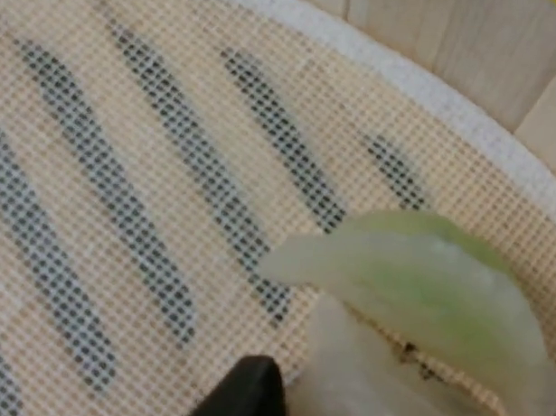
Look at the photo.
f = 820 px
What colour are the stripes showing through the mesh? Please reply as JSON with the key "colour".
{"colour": "dark grey"}

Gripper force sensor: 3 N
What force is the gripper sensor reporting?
The gripper force sensor reads 3 N.

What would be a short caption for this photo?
Pale food-like item on round mesh

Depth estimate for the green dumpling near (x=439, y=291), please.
12.0cm

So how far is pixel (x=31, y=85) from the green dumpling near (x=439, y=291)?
7.3cm

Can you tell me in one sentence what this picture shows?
A close-up of a pale green and white, food-like item resting on a round, beige mesh surface with dark stripes, with a light wooden surface beyond its rim.

